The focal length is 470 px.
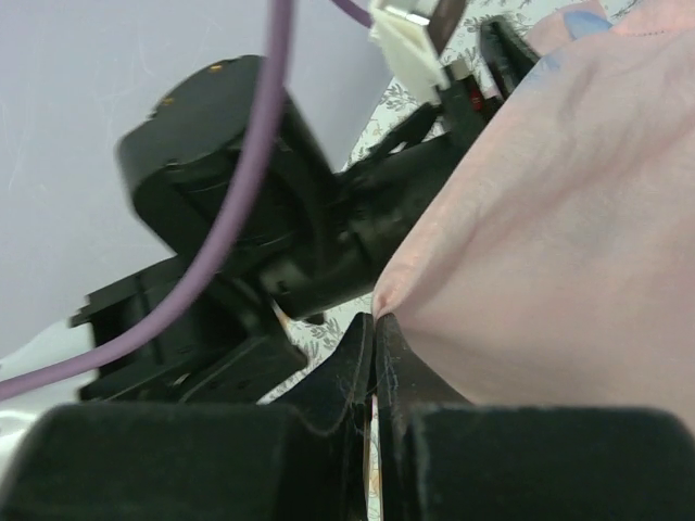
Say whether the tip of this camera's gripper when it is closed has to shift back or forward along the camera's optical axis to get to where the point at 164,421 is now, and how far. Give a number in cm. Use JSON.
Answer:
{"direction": "back", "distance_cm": 11.5}

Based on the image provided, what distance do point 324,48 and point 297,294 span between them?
1.654 ft

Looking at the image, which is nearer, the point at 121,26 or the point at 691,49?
the point at 691,49

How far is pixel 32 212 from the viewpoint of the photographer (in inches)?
19.99

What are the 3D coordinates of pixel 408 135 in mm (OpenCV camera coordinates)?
(29, -59, 220)

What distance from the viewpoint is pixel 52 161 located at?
499mm

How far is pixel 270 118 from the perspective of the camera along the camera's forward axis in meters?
0.151

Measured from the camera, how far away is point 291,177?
0.554 ft

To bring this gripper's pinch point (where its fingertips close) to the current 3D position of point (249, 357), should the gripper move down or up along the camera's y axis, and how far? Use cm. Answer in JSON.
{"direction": "down", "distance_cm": 2.1}

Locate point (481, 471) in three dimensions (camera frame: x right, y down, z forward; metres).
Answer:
(0.009, 0.014, 0.030)

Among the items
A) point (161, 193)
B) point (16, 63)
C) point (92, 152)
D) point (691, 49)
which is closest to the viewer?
point (161, 193)

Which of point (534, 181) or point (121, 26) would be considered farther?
point (121, 26)

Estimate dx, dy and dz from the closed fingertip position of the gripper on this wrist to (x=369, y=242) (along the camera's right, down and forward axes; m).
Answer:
(0.001, -0.028, 0.052)

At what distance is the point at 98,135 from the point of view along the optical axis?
1.686 feet

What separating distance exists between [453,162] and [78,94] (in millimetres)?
448

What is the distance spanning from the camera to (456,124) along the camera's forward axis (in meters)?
0.191

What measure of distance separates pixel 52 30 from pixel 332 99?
0.327 metres

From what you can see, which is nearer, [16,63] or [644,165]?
[644,165]

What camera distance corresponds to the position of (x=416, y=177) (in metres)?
0.199

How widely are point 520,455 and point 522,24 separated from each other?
590mm

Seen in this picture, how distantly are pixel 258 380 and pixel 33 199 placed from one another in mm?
424

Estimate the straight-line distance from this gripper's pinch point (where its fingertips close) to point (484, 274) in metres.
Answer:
0.053

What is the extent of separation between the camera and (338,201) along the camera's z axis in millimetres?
198

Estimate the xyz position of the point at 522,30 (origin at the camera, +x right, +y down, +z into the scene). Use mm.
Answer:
(196, -257, 512)

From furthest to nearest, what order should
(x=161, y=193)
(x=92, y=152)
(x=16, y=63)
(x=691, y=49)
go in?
(x=92, y=152) → (x=16, y=63) → (x=691, y=49) → (x=161, y=193)

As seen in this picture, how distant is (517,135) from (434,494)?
168 millimetres

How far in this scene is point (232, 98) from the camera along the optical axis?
0.529ft
